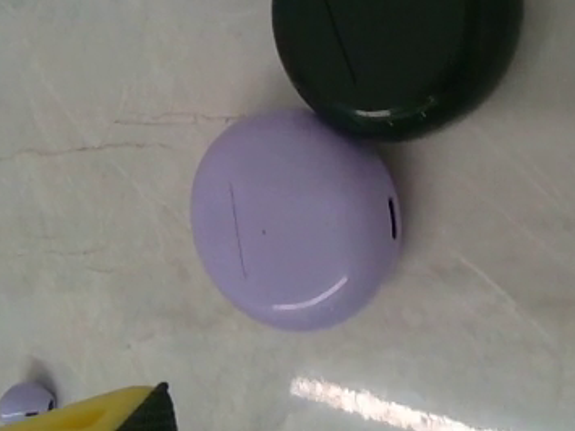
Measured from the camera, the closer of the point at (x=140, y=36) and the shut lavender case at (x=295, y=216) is the shut lavender case at (x=295, y=216).
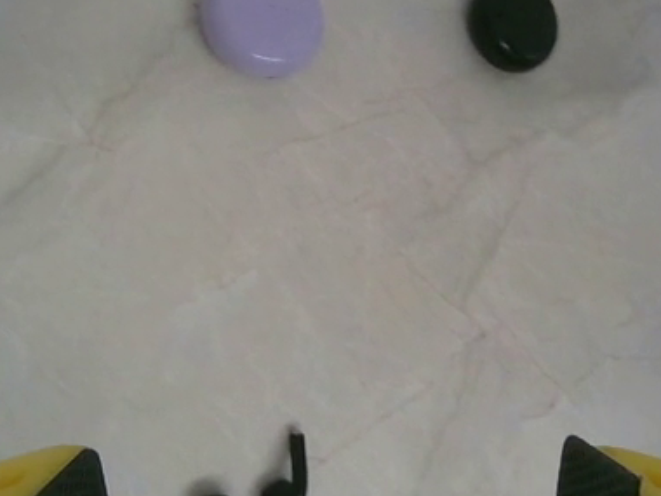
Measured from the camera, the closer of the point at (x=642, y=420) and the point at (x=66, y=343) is the point at (x=66, y=343).
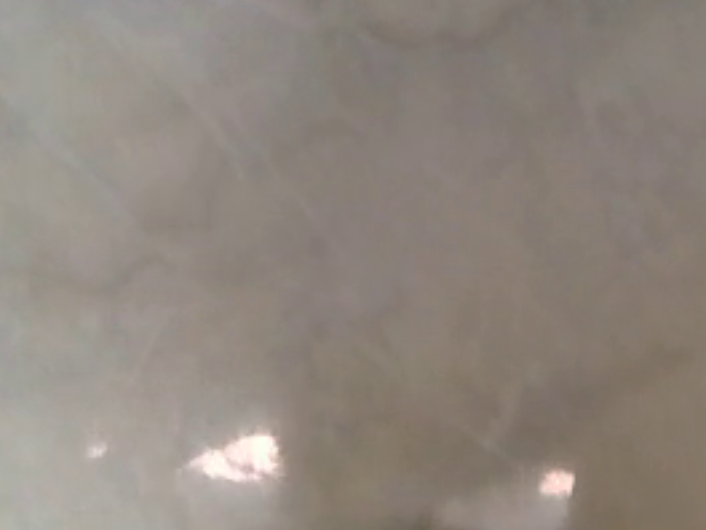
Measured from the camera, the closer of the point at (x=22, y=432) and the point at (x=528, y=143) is the point at (x=528, y=143).
